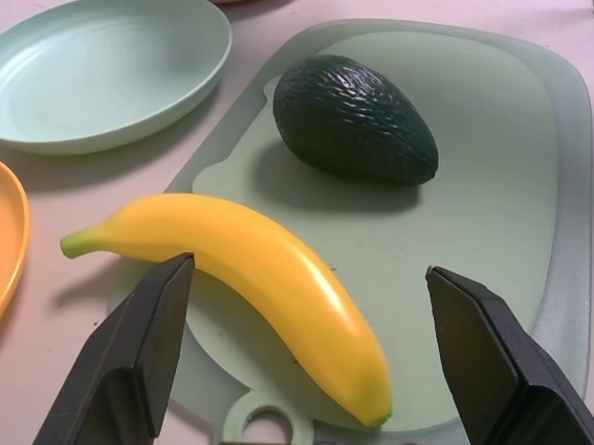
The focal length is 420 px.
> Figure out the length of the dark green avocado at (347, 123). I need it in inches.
3.4
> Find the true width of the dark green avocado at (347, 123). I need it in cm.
5.8
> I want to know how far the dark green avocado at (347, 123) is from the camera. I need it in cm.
21.3
